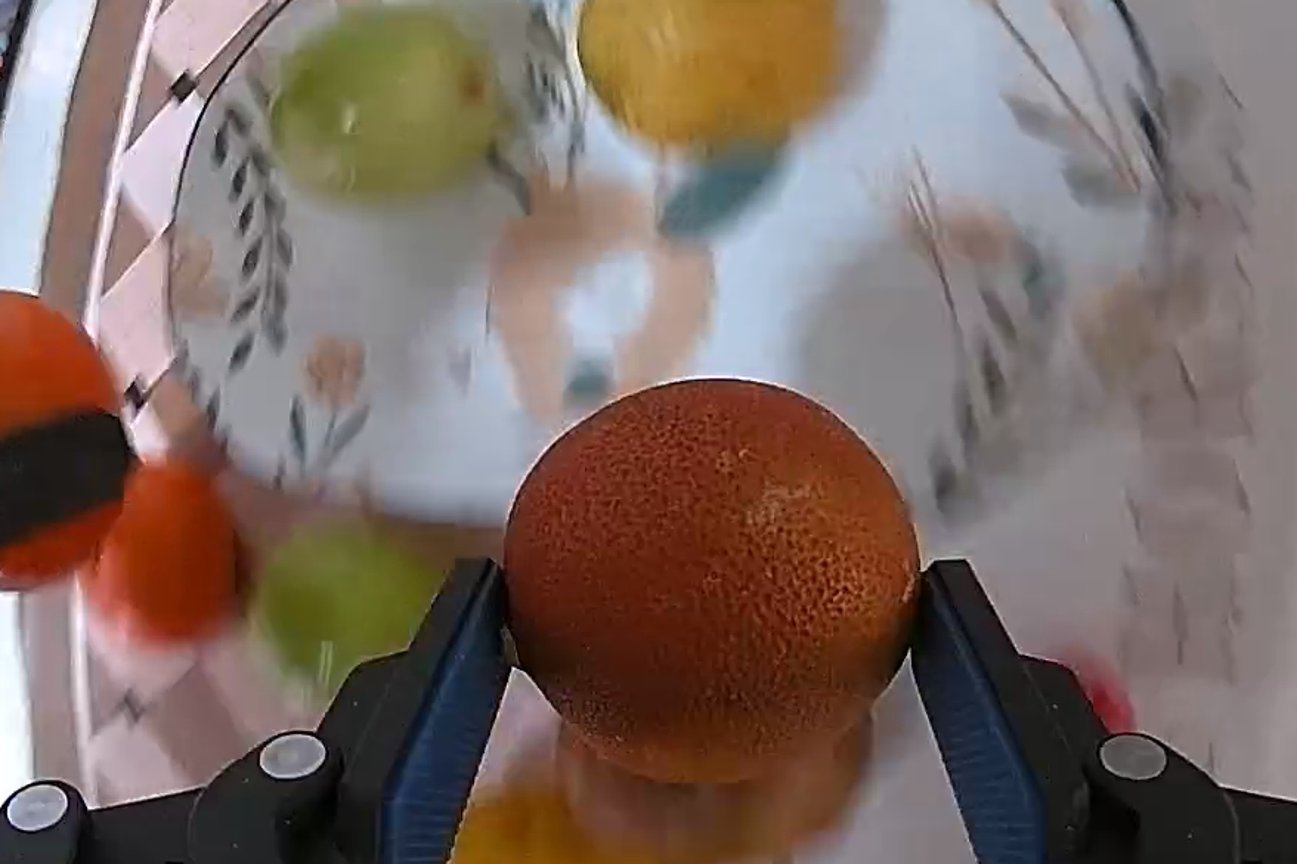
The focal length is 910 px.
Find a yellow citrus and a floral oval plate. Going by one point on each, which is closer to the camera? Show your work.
Yellow citrus: pixel (711, 37), depth ≈ 17.0 cm
Floral oval plate: pixel (940, 257), depth ≈ 20.0 cm
Comparison: 17.0 < 20.0
Answer: yellow citrus
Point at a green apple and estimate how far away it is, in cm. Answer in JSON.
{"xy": [390, 104], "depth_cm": 19.9}
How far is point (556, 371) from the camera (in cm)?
22.6
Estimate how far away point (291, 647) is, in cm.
19.6
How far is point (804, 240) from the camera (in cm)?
21.1
